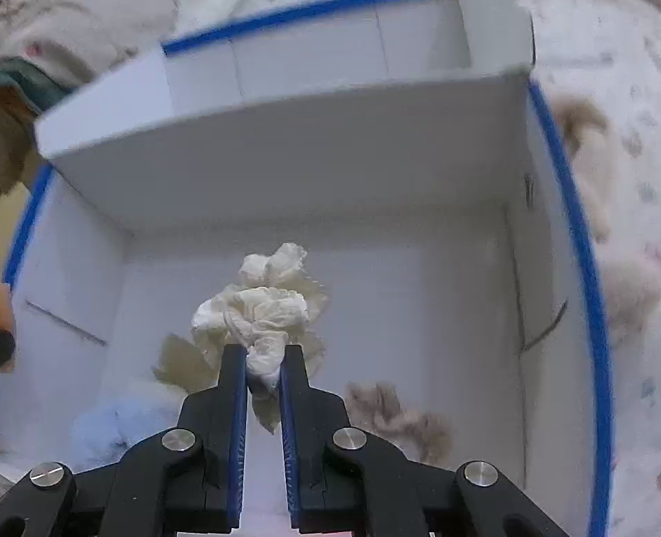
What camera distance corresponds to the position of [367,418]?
23.5cm

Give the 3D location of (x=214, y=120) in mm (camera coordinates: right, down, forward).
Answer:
(-67, -87, 231)

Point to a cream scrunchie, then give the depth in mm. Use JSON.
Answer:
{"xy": [260, 308], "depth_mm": 138}

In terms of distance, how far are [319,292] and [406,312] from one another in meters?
0.13

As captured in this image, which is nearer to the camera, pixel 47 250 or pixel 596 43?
pixel 47 250

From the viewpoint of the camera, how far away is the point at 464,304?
0.27m

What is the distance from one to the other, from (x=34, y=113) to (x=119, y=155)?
14.25 inches

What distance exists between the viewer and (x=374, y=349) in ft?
0.89

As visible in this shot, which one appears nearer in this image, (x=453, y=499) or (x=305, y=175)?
(x=453, y=499)

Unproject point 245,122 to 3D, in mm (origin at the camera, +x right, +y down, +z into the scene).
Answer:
(-48, -85, 232)

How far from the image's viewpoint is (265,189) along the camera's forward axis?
29.0cm

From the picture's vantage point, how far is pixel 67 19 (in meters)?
0.46

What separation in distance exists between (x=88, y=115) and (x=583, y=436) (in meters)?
0.41

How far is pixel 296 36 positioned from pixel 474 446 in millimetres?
407

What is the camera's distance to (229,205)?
312mm

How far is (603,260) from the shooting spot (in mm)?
225

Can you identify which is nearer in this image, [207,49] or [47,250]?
[47,250]

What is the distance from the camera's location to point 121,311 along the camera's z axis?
33.1cm
